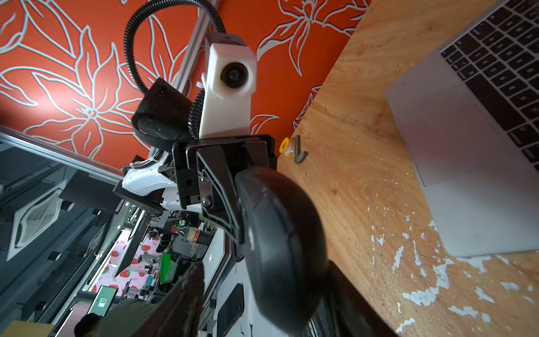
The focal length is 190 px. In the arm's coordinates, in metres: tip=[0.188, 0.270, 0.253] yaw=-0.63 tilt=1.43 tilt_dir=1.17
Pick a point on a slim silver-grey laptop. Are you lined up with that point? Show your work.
Slim silver-grey laptop: pixel (465, 101)
Going straight down, the gripper lands at: (481, 331)
Offset right in the image ≈ 0.135 m (as if seen from straight overhead; perspective puts the point's pixel left of the landing spot)
Offset up in the image ≈ 0.211 m
Image right, in the arm's axes = (cos(yaw), sin(yaw)) = (cos(-0.63), sin(-0.63)) = (0.808, -0.589)
Image up, in the arm's axes = (-sin(yaw), cos(yaw)) = (0.589, 0.808)
Move = offset right * image right + offset up * image up = 0.135 * (0.808, -0.589) + 0.211 * (0.589, 0.808) = (0.233, 0.091) m
Target = tip + move = (0.188, 0.270) + (0.233, 0.091) = (0.421, 0.361) m
Length of the move = sqrt(0.233^2 + 0.091^2) = 0.250 m
Lined up (within 0.02 m)? 0.250 >= 0.02, so no
